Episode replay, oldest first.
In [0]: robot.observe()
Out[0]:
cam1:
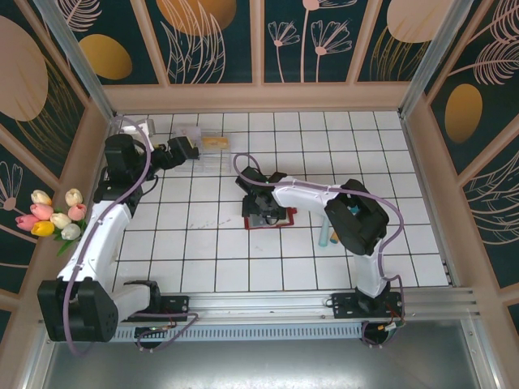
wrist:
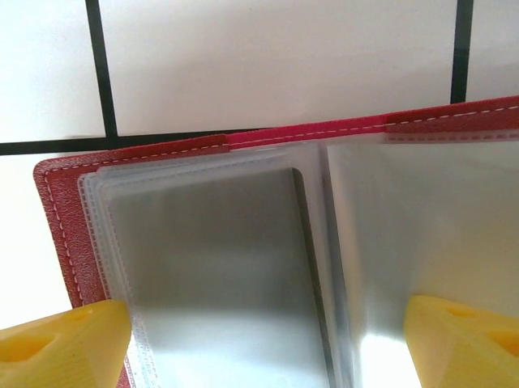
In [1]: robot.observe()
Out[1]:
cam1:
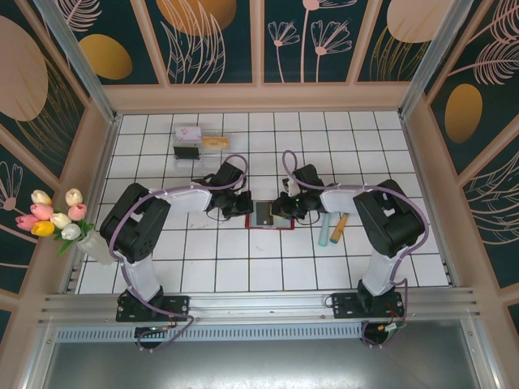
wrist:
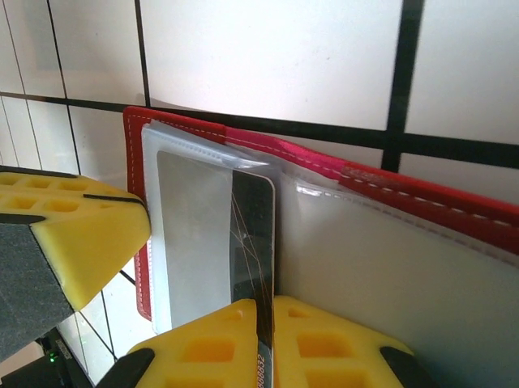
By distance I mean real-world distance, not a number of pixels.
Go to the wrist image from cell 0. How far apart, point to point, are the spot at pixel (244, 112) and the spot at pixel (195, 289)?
5.4 cm.
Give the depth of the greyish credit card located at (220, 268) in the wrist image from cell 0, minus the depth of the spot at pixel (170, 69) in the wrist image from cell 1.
-2.1 cm.
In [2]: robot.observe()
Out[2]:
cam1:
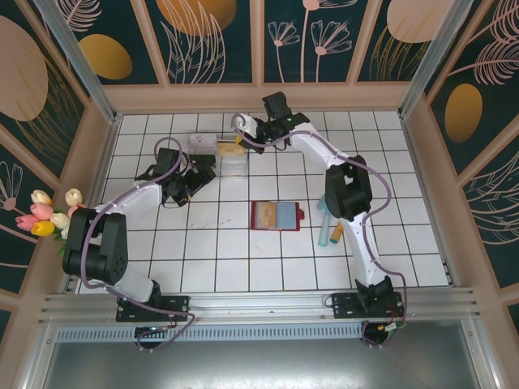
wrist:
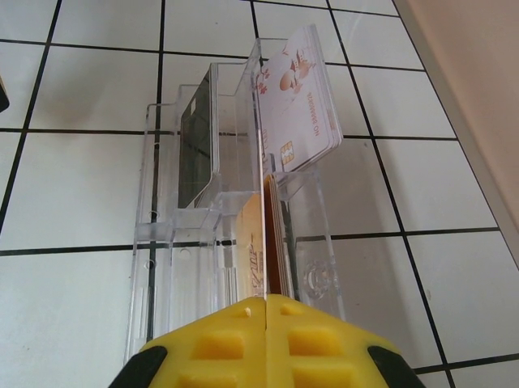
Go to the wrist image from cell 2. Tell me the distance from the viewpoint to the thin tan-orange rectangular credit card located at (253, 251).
16.0 cm.
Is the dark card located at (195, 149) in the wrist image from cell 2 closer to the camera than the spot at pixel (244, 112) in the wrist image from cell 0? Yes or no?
No.
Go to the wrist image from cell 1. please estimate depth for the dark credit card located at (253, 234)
8.6 cm.
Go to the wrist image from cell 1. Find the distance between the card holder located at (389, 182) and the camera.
6.4 cm.
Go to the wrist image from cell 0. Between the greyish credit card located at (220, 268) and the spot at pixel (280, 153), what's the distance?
3.7 cm.
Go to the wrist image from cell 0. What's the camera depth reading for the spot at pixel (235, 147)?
8.8 cm.
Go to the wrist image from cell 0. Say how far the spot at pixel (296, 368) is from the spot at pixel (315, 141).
6.8 cm.
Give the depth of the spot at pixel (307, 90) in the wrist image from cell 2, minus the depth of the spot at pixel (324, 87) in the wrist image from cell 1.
9.3 cm.
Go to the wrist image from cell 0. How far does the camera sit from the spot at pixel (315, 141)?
8.6 cm.
